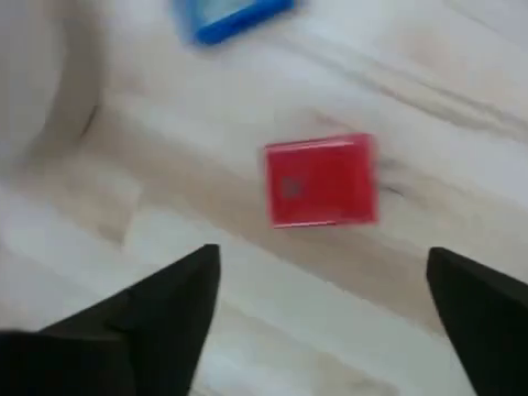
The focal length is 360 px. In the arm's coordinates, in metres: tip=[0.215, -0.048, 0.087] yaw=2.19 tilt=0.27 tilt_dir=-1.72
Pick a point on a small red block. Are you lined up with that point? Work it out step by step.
Small red block: pixel (321, 194)
Going straight down, the gripper lands at: (341, 213)
Gap right in the picture ≈ -0.009 m
Gap up in the picture ≈ 0.009 m
Picture right, in the arm's axes = (cos(yaw), sin(yaw)) = (cos(2.19), sin(2.19)) = (-0.580, 0.814)
Picture up, in the arm's axes = (-sin(yaw), cos(yaw)) = (-0.814, -0.580)
Move = gap right × picture right + gap up × picture up = -0.009 × (-0.580, 0.814) + 0.009 × (-0.814, -0.580) = (-0.002, -0.013) m
Target = tip + move = (0.215, -0.048) + (-0.002, -0.013) = (0.213, -0.061) m
Distance to move = √((-0.002)² + (-0.013)²) = 0.013 m
Lined up (within 0.02 m)? 0.013 < 0.02, so yes
